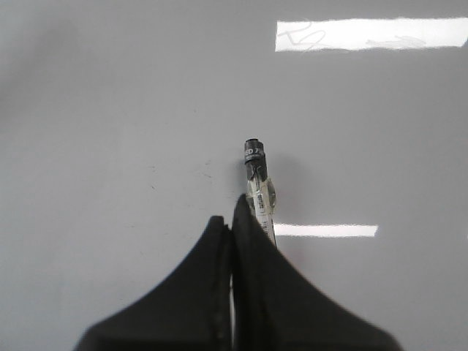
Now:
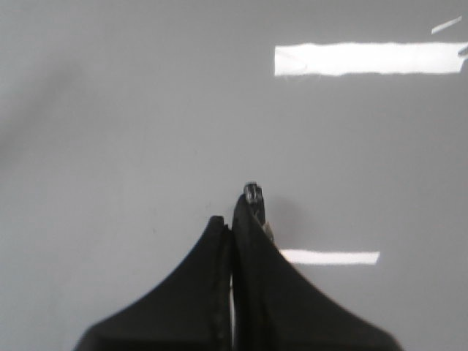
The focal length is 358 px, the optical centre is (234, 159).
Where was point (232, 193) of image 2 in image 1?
[233, 150]
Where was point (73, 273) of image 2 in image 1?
[69, 230]
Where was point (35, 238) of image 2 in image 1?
[29, 196]
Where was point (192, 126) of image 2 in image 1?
[191, 81]
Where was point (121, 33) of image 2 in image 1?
out of view
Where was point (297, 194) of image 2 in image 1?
[300, 151]
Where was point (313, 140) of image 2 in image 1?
[318, 95]
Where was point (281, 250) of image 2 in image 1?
[283, 208]
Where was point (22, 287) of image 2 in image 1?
[16, 245]
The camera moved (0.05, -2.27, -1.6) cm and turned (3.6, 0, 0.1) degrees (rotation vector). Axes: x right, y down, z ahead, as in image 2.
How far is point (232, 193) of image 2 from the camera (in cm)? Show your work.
In image 1: (233, 150)
Lens distortion: small
Corrected for the turn = (233, 150) rotated by (-3.6, 0, -0.1) degrees = (233, 173)
Shift in y = 173 − 193 = -20 px
Pixels from centre = 173 − 159 = 14 px
Depth = (focal length × move down − pixels from centre × move ahead) / shift = (358 × (-2.27) − 14 × (-1.6)) / (-20) = (-812.66 − (-22.4)) / (-20) = -790.26 / (-20) = 39.5 cm
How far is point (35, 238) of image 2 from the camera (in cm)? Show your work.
In image 1: (29, 196)
Lens distortion: small
Corrected for the turn = (29, 196) rotated by (-3.6, 0, -0.1) degrees = (27, 219)
Shift in y = 219 − 238 = -19 px
Pixels from centre = 219 − 159 = 60 px
Depth = (focal length × move down − pixels from centre × move ahead) / shift = (358 × (-2.27) − 60 × (-1.6)) / (-19) = (-812.66 − (-96)) / (-19) = -716.66 / (-19) = 37.7 cm
